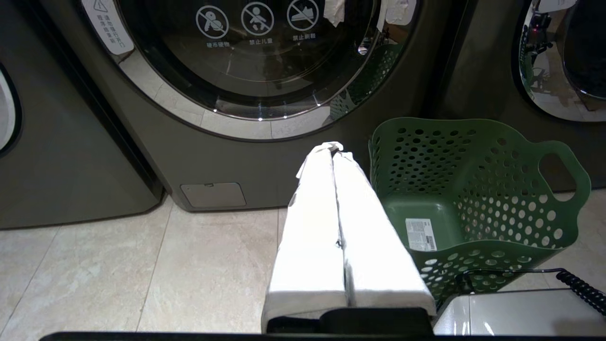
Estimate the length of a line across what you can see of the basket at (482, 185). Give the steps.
Real size ≈ 33.3 cm
Edges: (450, 120), (524, 268)
Size in the image = sqrt((524 - 450)^2 + (268 - 120)^2) = 165 px
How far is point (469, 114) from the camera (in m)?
0.683
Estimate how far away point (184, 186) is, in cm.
81.5
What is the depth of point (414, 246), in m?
0.826
